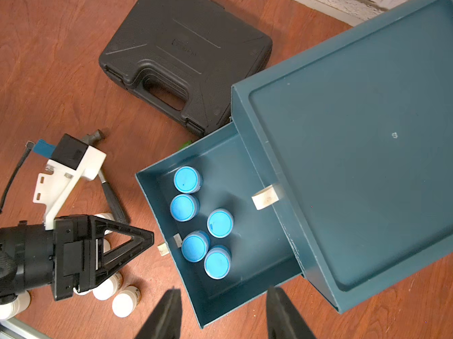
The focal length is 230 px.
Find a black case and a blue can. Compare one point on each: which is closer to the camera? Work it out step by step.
Black case: at (181, 45), depth ≈ 36.0 cm
Blue can: at (217, 257), depth ≈ 28.9 cm
Comparison: 28.9 < 36.0
Answer: blue can
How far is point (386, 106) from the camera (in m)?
0.189
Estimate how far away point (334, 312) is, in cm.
38.0
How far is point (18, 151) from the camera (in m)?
0.413
